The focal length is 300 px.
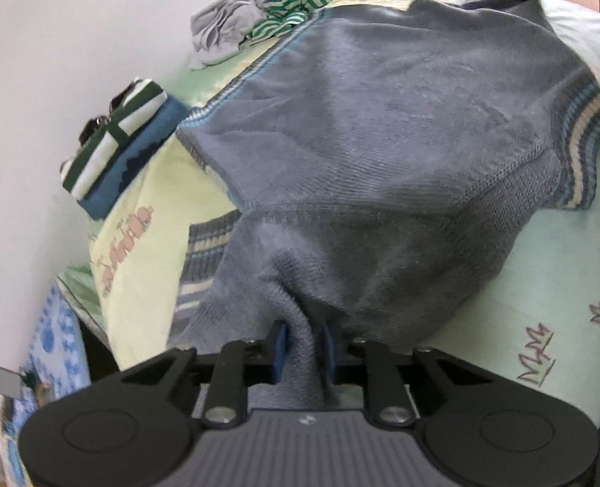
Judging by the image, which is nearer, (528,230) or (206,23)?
(528,230)

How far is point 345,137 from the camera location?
0.222 meters

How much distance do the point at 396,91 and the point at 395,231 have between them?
0.144 meters

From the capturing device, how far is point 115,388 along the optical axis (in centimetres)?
6.1

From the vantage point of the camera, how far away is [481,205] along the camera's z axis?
0.127 meters

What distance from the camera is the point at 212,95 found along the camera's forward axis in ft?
1.398

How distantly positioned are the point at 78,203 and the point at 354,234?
16.74 inches

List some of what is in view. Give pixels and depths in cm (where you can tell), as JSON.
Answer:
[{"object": "striped cuff", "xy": [579, 149]}, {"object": "crumpled green-striped garment", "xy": [297, 10], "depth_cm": 43.3}]

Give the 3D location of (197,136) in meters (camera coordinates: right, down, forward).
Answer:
(-0.127, -0.133, 0.340)

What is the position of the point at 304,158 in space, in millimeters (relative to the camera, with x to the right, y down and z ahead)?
(3, -68, 230)

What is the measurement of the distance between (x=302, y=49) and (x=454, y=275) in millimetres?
363

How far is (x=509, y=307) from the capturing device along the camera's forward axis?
123 mm

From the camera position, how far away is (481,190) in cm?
12.7

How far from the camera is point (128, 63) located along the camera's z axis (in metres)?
0.471

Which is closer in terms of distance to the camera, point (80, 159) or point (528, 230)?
point (528, 230)

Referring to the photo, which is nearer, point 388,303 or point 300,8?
point 388,303

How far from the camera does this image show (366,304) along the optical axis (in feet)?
0.470

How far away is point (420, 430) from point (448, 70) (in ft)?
0.895
